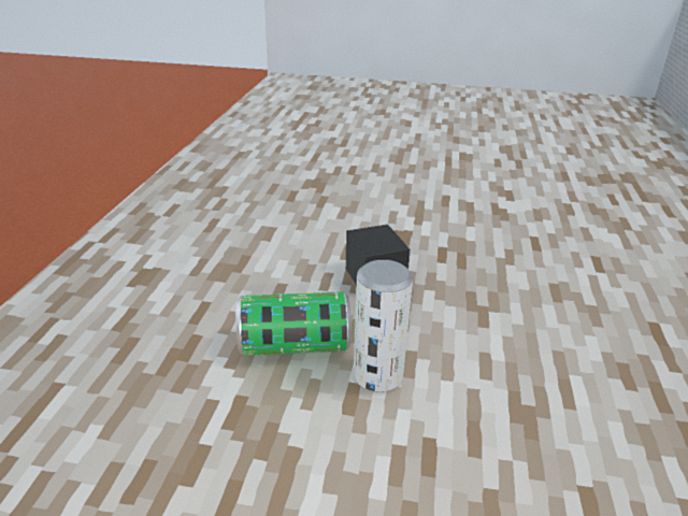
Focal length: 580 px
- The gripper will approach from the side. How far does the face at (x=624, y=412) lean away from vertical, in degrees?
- 90 deg
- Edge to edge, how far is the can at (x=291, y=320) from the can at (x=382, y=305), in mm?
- 12 millimeters
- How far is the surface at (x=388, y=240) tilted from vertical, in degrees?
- 90 deg
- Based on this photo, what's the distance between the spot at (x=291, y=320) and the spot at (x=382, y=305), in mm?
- 118 millimeters
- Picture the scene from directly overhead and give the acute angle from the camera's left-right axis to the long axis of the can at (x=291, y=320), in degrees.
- 6 deg
